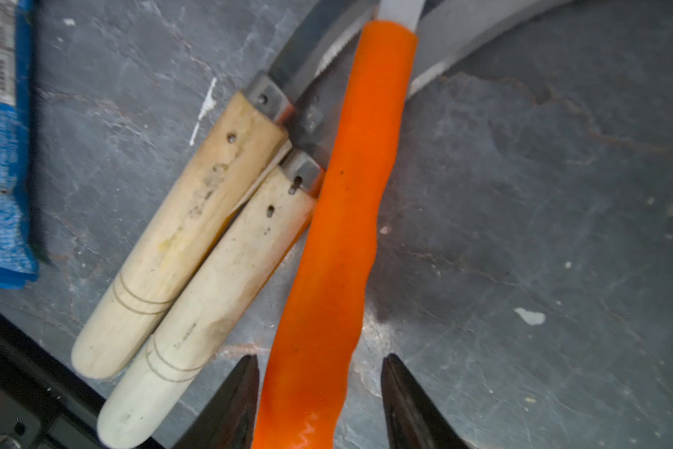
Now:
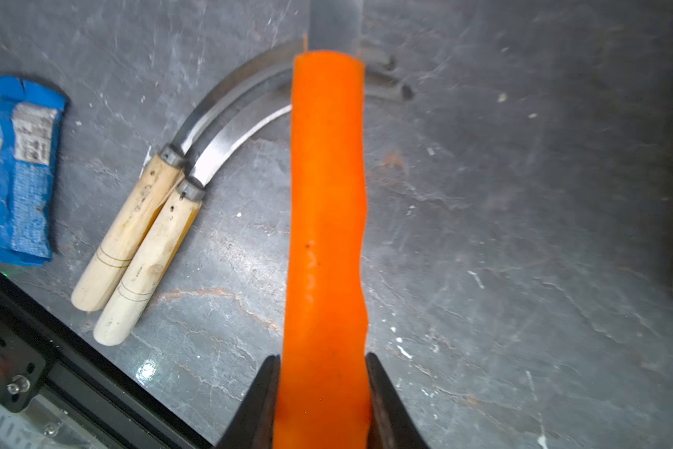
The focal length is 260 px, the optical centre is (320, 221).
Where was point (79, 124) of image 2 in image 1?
[71, 25]
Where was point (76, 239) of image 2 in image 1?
[77, 244]
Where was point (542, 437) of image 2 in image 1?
out of view
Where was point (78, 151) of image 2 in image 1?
[71, 83]
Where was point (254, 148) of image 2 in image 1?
[444, 94]
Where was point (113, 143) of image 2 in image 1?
[140, 68]
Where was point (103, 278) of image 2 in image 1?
[127, 332]
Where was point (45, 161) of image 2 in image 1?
[8, 99]
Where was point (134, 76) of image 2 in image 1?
out of view
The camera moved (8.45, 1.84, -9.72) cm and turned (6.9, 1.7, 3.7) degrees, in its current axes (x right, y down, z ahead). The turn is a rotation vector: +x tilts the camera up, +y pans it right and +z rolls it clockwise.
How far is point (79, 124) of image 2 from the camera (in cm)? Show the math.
Match in image 1: (71, 25)
Lens distortion: small, but non-square pixels can throw off triangulation
Depth by eye ≈ 20.0 cm
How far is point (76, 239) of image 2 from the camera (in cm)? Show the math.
Match in image 1: (77, 244)
Lens distortion: small
Corrected for the turn = (77, 244) rotated by (-6.9, -1.7, -3.7) degrees = (60, 294)
Disparity in y = 294 - 239 = 55 px
Pixels from centre = 294 - 221 = 73 px
Depth = (focal length · move down - pixels from centre · move ahead) / disparity = (260 · 1.84 - 73 · (-9.72)) / 55 = (478.4 - (-709.56)) / 55 = 1187.96 / 55 = 21.6 cm
